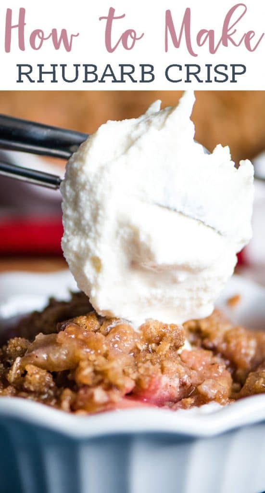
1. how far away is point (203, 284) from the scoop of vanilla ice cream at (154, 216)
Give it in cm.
3 centimetres
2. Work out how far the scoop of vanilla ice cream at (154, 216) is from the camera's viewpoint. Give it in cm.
24 centimetres
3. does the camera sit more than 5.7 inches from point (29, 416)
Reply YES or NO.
YES
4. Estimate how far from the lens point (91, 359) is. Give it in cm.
23 centimetres
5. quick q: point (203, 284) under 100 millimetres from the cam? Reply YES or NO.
NO
